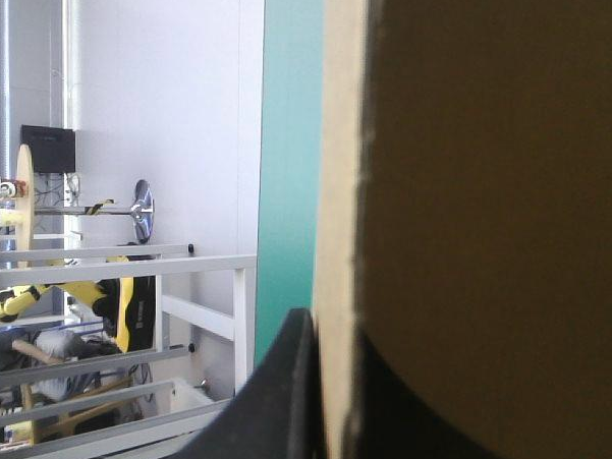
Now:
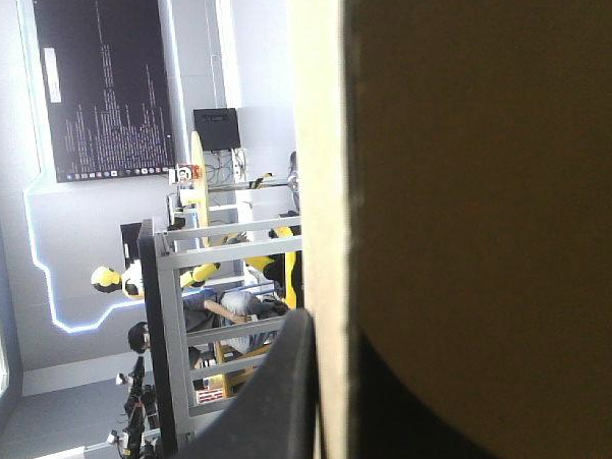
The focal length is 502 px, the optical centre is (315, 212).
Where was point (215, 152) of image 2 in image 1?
[43, 174]
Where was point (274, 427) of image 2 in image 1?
on the gripper
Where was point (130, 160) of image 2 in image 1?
out of view
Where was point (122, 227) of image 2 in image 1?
out of view
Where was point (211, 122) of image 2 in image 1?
[42, 141]
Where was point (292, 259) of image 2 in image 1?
[129, 292]
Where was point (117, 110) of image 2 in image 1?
out of view
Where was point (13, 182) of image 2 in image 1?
out of view
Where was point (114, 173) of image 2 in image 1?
out of view
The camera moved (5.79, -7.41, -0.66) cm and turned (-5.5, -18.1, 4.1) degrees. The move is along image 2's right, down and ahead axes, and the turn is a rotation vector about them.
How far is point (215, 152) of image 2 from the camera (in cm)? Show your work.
In image 1: (43, 174)
Lens distortion: small
Corrected for the turn = (43, 174) rotated by (5.5, 18.1, -4.1) degrees = (218, 144)
Shift in y = 144 - 152 = -8 px, too small to triangulate
Estimated depth ≈ 495.5 cm
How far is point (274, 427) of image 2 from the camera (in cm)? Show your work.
In image 1: it moves with the camera, so can't triangulate
Estimated depth ≈ 7.1 cm
